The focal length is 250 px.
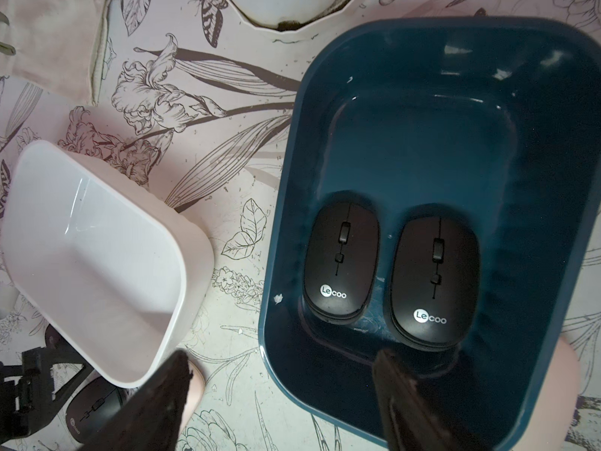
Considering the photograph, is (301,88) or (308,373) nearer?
(301,88)

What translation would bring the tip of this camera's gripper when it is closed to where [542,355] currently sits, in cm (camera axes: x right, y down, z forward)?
(13.6, 1.6, 5.2)

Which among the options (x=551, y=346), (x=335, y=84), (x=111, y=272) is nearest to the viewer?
(x=551, y=346)

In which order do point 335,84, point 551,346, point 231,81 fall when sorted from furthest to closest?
1. point 231,81
2. point 335,84
3. point 551,346

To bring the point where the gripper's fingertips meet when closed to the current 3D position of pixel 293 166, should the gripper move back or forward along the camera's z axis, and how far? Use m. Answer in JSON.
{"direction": "forward", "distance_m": 0.083}

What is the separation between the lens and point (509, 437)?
0.510ft

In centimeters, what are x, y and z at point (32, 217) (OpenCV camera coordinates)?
(-32.8, -1.0, 28.3)

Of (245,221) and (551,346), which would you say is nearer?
(551,346)

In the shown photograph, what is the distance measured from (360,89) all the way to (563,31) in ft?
0.371

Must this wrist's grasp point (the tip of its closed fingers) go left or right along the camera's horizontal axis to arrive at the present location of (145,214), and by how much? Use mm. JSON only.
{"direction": "left", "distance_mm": 127}

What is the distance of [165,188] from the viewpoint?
0.915 feet

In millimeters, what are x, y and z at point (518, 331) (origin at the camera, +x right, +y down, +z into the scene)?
(132, 60, 166)

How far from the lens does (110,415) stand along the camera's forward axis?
0.999 ft

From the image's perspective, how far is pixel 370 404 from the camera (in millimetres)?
187

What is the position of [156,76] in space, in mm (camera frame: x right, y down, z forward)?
(-163, -157, 271)

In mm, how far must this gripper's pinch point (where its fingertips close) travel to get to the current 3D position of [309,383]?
128

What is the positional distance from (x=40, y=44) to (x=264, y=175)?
14.13 inches

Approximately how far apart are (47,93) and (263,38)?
1.058 ft

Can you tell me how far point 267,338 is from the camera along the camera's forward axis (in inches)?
7.54

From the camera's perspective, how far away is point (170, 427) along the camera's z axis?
0.080 metres

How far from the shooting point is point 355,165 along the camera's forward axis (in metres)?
0.223

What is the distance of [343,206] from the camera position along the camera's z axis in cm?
21.5

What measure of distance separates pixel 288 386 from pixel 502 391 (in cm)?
13.7

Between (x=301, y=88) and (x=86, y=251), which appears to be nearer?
(x=301, y=88)

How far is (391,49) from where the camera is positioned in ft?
0.564

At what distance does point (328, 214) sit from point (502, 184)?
0.130 metres

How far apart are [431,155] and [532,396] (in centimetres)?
15.3
